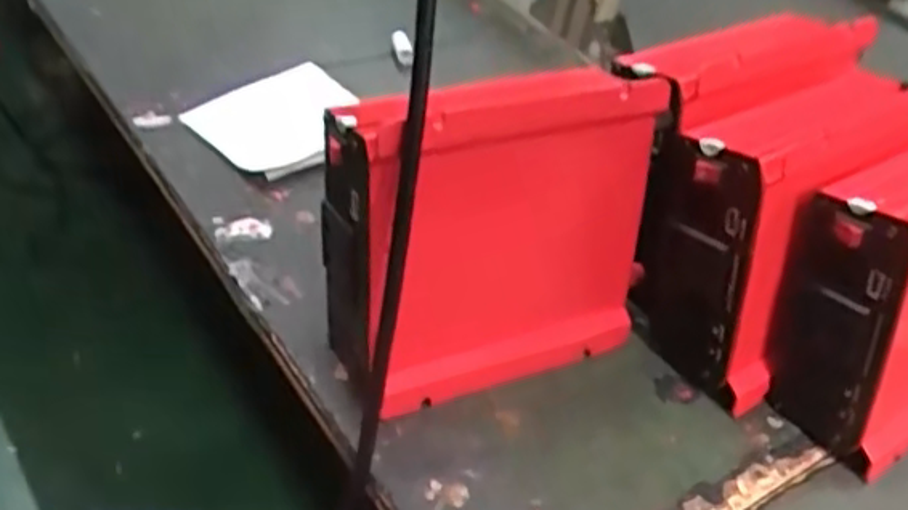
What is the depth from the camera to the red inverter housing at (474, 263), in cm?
49.4
